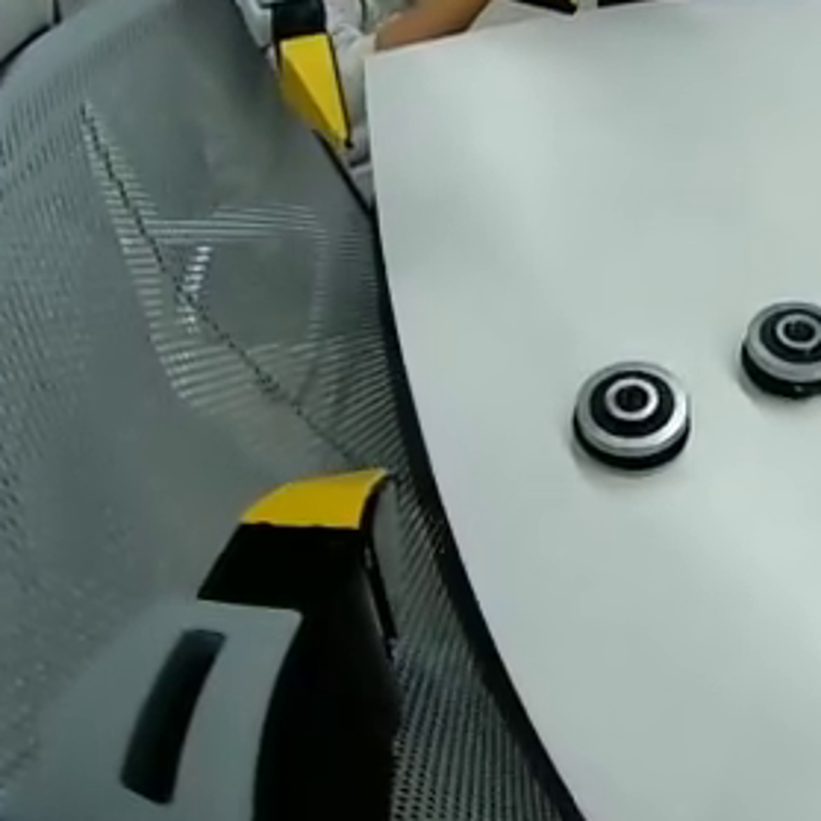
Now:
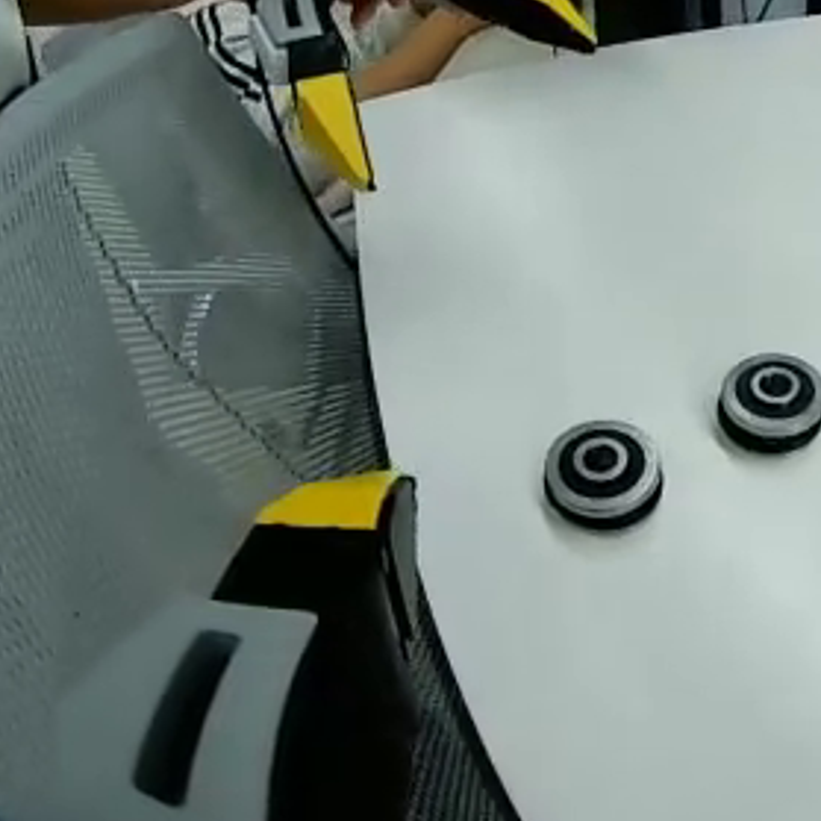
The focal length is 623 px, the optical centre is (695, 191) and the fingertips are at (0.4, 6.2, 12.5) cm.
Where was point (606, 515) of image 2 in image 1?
[635, 454]
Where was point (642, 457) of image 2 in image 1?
[672, 398]
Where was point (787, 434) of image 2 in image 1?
[809, 379]
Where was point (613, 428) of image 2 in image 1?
[643, 369]
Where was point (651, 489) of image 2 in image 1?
[680, 431]
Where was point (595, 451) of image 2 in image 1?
[626, 391]
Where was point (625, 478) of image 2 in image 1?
[655, 418]
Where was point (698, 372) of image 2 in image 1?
[723, 318]
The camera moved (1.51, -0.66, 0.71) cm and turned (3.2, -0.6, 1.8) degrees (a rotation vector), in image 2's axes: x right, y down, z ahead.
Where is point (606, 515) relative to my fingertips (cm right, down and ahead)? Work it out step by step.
Match in image 1: (635, 454)
Lens distortion: too large to triangulate
Depth ≈ 18.7 cm
Right of the camera ≈ -3.0 cm
Down from the camera ≈ 10.8 cm
Offset = (right, down, depth) − fingertips = (-3.0, 10.8, 18.7) − (0.4, 6.2, 12.5) = (-3.4, 4.6, 6.2) cm
Would closing now pinch that exact spot? no
